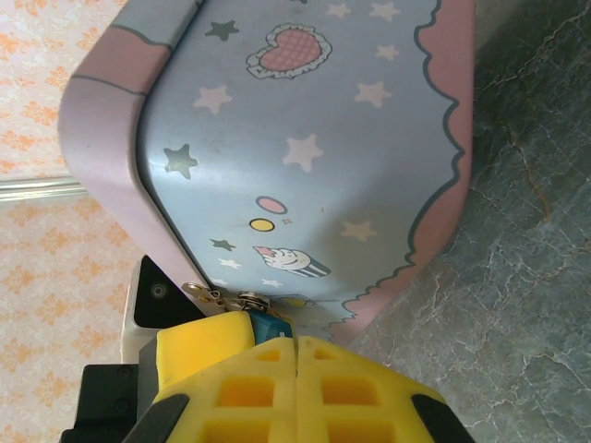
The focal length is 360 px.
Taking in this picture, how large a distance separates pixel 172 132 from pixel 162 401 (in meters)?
0.048

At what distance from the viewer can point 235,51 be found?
72 mm

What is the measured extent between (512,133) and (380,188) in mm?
110

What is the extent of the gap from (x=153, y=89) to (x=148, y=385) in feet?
0.357

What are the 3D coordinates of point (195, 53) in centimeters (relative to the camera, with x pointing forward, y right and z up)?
(7.2, -2.1, 3.3)

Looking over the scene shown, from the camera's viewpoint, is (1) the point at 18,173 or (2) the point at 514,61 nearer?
(2) the point at 514,61

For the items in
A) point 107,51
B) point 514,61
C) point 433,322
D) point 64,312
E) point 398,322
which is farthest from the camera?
point 64,312

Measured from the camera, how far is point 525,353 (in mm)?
151

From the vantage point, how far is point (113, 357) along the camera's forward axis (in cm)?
67.9

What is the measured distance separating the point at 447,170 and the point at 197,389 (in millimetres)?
60

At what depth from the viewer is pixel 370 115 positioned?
6.4cm

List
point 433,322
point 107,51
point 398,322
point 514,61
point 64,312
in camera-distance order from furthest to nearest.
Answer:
point 64,312 > point 398,322 > point 433,322 > point 514,61 > point 107,51

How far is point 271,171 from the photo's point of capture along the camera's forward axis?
66 mm

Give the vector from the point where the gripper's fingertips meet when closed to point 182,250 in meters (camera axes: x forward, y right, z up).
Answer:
(0.004, -0.032, 0.027)

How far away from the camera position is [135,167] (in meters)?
0.071

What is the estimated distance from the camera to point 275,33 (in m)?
0.072

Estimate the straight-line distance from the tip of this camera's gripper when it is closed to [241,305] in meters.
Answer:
0.038

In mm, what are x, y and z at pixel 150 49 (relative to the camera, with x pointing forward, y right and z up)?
(71, -30, 34)

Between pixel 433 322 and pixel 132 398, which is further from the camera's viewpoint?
pixel 433 322

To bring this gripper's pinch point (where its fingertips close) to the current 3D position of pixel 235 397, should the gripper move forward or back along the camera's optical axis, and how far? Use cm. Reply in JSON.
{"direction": "back", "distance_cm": 2.1}

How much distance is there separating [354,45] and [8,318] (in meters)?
0.842

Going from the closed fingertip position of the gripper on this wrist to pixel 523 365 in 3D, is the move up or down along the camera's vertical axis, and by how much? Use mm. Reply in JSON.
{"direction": "down", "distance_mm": 28}

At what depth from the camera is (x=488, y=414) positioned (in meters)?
0.176

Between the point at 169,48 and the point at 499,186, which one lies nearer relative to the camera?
the point at 169,48

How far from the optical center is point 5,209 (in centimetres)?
73.9

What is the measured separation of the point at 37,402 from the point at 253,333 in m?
0.735

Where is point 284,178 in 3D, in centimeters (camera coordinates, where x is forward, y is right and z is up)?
(6.6, -0.3, 0.7)
